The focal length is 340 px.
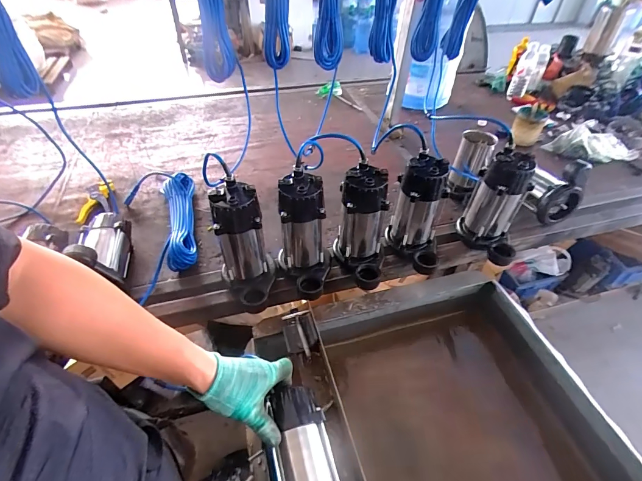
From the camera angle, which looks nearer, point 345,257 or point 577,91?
point 345,257

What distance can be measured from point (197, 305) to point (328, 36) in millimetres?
652

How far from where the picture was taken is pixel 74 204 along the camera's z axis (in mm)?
945

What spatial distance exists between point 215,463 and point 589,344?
156.7 centimetres

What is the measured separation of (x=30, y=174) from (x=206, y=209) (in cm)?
58.3

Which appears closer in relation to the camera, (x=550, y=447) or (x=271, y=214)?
(x=550, y=447)

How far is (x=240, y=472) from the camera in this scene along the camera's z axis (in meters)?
1.139

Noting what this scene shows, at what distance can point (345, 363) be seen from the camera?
74.5cm

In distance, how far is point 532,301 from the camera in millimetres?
1594

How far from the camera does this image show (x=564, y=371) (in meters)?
0.627

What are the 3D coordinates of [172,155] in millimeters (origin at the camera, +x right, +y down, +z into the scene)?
(-501, -287, 1161)

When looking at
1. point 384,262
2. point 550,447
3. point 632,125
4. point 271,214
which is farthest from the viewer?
point 632,125

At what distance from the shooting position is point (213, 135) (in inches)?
48.48

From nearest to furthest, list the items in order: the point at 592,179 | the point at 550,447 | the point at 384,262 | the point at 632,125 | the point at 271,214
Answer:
the point at 550,447
the point at 384,262
the point at 271,214
the point at 592,179
the point at 632,125

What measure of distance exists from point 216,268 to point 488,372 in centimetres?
63.1

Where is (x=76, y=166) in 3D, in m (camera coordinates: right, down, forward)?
(-0.784, -0.237, 1.101)

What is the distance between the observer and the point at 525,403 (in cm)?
65.4

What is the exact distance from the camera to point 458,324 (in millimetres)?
746

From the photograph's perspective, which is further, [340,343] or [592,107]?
[592,107]

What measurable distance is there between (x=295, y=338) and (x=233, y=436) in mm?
788

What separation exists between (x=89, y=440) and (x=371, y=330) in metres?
0.573

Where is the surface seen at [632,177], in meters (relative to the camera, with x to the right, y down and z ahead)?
(0.974, -0.197, 1.074)

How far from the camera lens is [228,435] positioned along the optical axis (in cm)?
121.6
